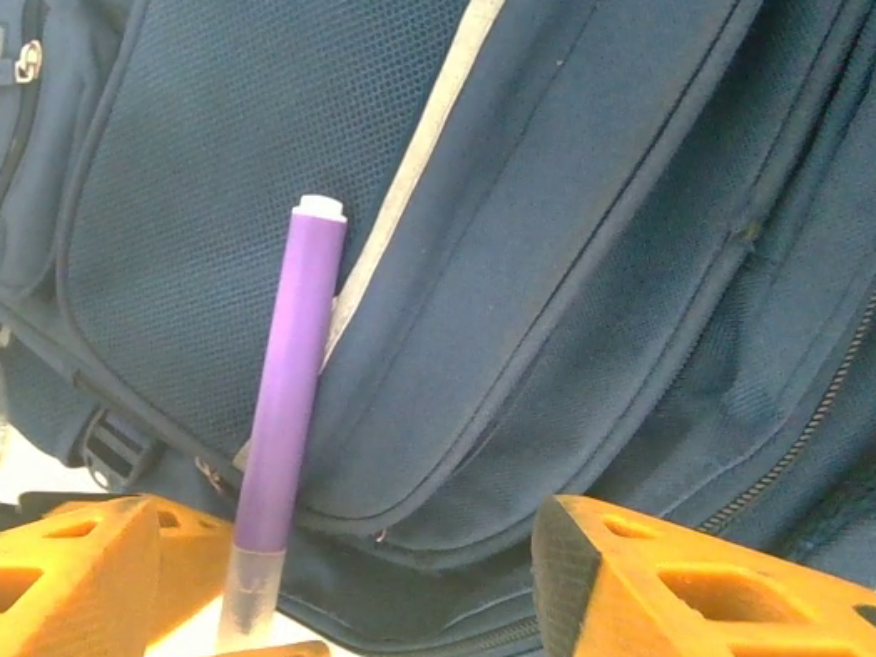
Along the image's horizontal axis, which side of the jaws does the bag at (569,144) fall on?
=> Right.
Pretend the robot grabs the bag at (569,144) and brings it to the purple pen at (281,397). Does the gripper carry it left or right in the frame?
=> Left.
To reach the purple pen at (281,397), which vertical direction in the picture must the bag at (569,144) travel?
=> Down.
